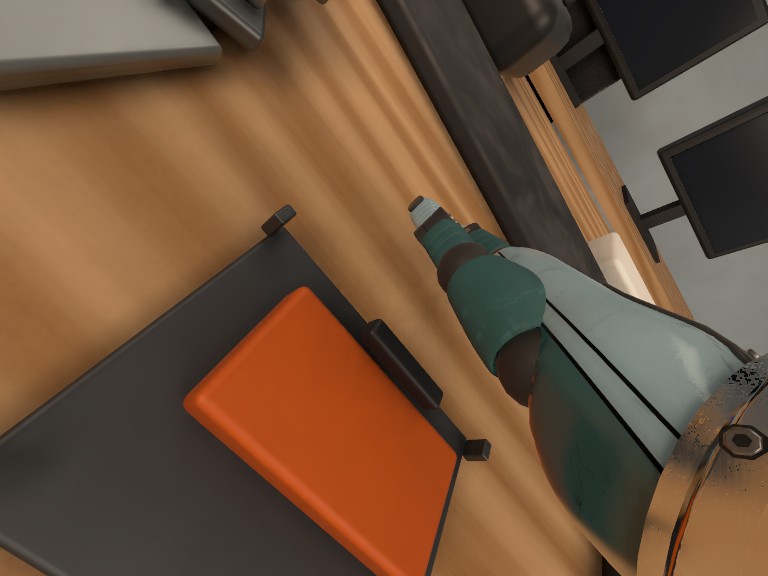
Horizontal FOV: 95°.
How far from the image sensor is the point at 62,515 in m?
0.075

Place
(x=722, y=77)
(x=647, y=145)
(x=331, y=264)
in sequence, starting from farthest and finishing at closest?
1. (x=647, y=145)
2. (x=722, y=77)
3. (x=331, y=264)

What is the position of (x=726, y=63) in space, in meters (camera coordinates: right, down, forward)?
(1.497, -0.981, 1.546)

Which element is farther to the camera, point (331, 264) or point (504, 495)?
point (504, 495)

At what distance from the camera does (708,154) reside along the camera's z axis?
1066 mm

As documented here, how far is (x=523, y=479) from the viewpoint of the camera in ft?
0.702

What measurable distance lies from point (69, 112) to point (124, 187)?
26 mm

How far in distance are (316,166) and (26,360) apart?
0.434ft

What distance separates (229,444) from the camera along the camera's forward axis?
95 mm

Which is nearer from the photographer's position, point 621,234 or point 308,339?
point 308,339

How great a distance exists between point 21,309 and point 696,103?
237.5cm

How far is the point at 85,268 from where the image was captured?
0.098m

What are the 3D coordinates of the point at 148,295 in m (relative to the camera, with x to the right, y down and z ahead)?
(-0.071, 0.002, 0.107)

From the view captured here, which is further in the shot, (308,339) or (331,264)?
(331,264)

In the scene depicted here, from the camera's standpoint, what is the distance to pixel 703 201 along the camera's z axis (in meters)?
1.138

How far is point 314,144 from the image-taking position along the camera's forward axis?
0.599 feet

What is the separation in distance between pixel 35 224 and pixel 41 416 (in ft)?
0.168

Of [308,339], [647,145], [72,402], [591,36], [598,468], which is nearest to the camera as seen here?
[598,468]

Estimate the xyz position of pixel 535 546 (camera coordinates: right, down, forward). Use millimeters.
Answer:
(86, 146, 200)

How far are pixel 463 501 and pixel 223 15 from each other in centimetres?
24.1

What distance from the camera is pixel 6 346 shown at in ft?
0.272

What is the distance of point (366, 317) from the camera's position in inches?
6.59

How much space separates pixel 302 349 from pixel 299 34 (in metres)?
0.193
